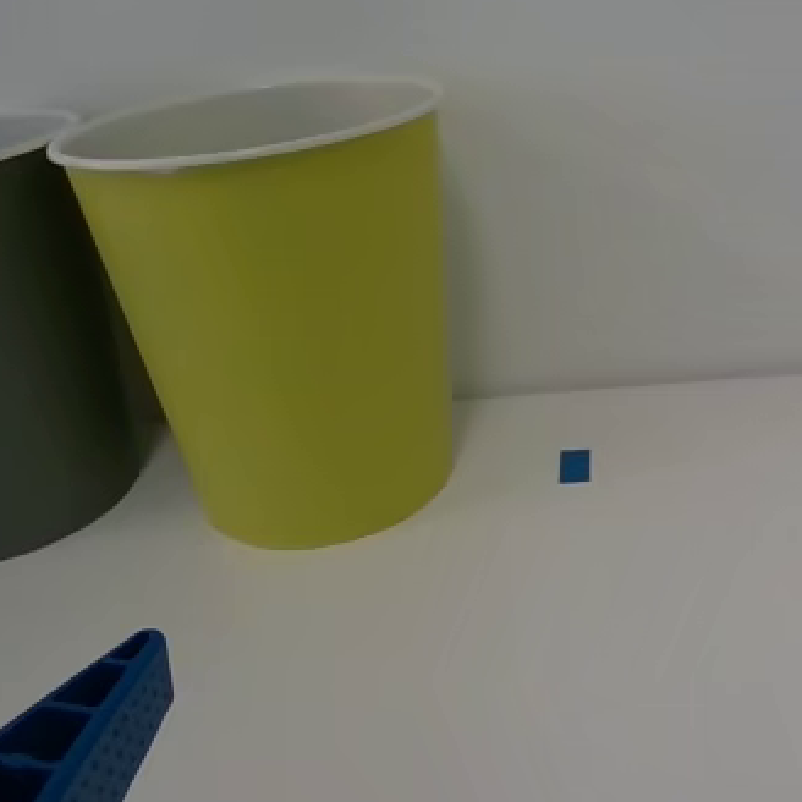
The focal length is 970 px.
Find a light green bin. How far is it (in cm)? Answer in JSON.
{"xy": [287, 321], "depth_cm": 47.1}
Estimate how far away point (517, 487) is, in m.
0.583
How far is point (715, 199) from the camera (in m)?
0.631
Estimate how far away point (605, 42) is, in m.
0.587
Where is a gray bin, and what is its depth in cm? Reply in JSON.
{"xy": [18, 345], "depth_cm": 52.0}
